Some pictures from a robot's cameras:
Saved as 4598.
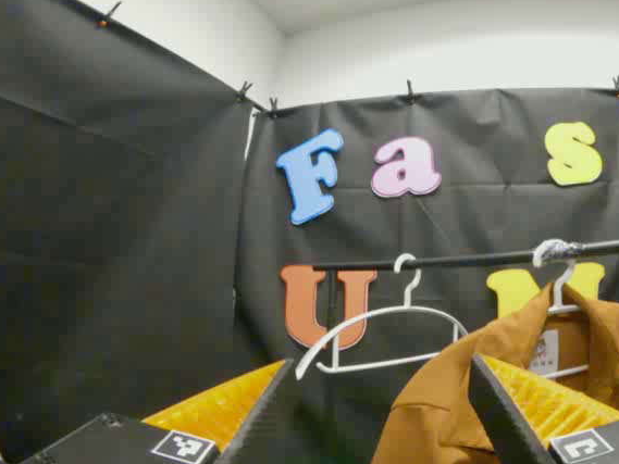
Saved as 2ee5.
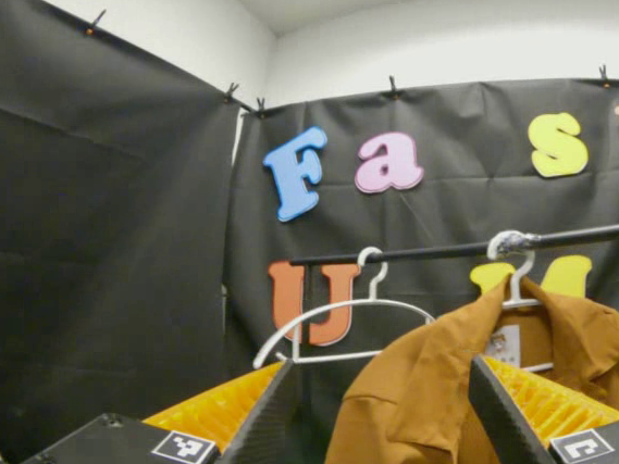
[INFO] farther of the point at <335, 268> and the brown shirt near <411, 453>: the point at <335, 268>
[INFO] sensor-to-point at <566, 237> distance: 28 cm
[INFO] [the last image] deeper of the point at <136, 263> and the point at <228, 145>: the point at <228, 145>
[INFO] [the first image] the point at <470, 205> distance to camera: 88 cm
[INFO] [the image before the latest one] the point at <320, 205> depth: 107 cm
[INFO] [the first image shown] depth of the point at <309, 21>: 211 cm
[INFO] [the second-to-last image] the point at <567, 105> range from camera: 80 cm
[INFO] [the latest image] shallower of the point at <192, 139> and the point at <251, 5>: the point at <192, 139>
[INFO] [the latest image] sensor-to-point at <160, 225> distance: 95 cm
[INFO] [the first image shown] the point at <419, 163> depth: 98 cm
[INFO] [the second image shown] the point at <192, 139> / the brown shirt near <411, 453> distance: 113 cm
